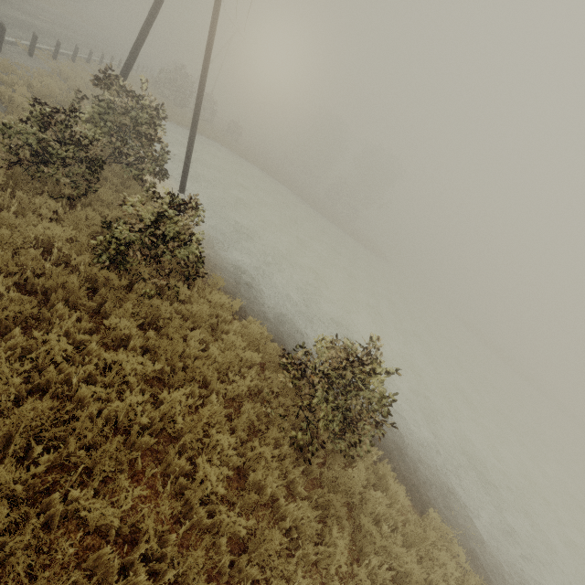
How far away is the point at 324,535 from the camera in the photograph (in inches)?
191

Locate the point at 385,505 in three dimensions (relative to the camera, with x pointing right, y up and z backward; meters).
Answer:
(1.86, -4.29, -5.88)

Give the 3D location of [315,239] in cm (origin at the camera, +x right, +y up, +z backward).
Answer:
(214, 482, -2684)

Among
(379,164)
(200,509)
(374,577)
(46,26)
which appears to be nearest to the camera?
(200,509)

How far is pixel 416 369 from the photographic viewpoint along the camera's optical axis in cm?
1648

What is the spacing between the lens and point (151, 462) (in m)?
4.22

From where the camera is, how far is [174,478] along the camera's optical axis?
14.0ft

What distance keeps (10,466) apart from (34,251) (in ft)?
13.0

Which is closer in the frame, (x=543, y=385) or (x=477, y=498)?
(x=477, y=498)

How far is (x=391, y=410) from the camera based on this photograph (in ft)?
33.8

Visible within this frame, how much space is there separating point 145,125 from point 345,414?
10.7 metres

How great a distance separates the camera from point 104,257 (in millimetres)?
5863

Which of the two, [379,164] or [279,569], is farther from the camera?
[379,164]

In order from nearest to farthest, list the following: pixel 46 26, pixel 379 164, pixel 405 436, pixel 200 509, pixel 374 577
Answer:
pixel 200 509, pixel 374 577, pixel 405 436, pixel 46 26, pixel 379 164

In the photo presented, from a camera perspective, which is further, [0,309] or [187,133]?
[187,133]

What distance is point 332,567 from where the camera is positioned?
14.1 ft

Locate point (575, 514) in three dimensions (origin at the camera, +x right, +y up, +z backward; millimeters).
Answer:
(14734, -11545, -15234)

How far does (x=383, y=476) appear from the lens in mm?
6598

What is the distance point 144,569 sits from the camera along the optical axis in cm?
306

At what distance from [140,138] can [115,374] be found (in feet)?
28.8
